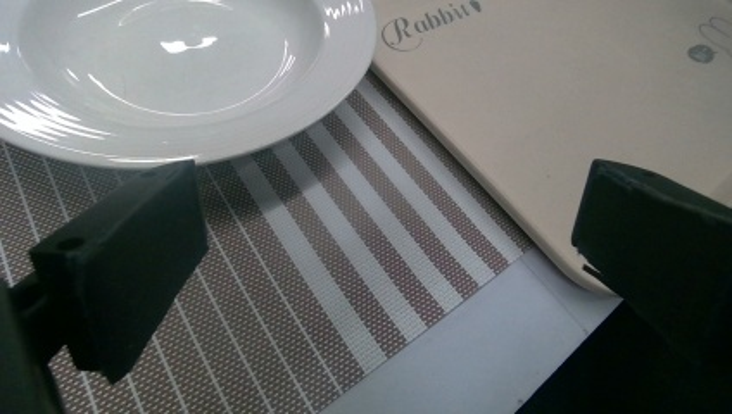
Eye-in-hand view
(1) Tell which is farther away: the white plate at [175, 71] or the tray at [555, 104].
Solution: the tray
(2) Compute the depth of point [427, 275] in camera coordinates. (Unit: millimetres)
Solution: around 181 mm
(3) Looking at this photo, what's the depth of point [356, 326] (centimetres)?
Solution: around 16.4 cm
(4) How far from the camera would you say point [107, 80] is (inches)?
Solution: around 8.0 in
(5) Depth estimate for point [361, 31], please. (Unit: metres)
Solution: around 0.212 m
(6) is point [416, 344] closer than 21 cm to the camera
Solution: yes
